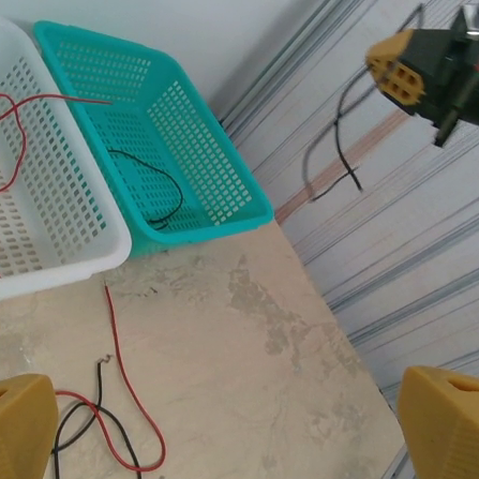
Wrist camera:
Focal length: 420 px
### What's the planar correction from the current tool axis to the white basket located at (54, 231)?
left 18.9 centimeters, down 13.0 centimeters

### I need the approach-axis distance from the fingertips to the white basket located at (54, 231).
35.0 centimeters

